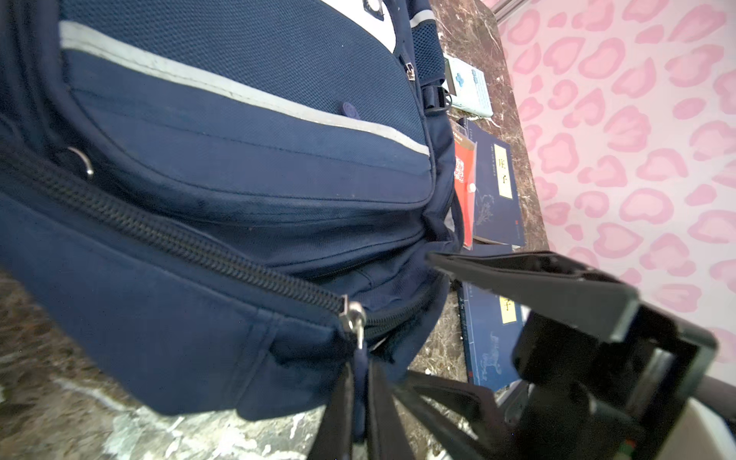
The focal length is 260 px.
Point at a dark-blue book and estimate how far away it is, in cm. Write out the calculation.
Pixel: (499, 225)
Endpoints: (485, 131), (499, 243)
Size in pixels = √((499 - 485)² + (243 - 131)²) = 113 px
Physical size ≈ 19.0 cm
Distance = focal length × physical size / size in pixels = 260 × 19.0 / 113 = 43.7 cm
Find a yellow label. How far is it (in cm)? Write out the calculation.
Pixel: (502, 158)
Endpoints: (501, 146), (506, 197)
Size in pixels = √((506 - 501)² + (197 - 146)²) = 51 px
Physical size ≈ 9.4 cm
Distance = focal length × physical size / size in pixels = 260 × 9.4 / 51 = 47.9 cm
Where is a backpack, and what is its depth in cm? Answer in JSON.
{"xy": [228, 152], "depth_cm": 10.7}
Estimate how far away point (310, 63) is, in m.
0.155
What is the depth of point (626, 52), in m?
0.524
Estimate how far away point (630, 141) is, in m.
0.533
